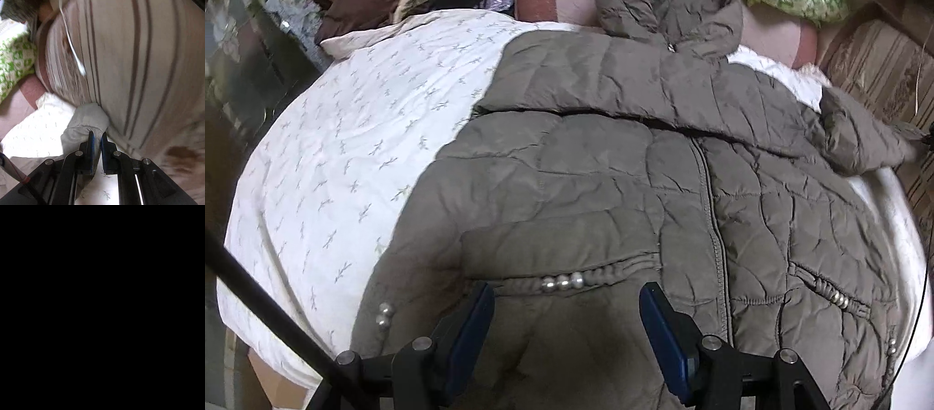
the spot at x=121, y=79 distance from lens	126 millimeters
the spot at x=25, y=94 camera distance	345 millimeters
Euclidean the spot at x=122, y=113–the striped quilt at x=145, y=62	91 millimeters
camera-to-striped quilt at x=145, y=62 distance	87 millimeters
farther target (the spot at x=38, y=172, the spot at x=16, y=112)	the spot at x=16, y=112
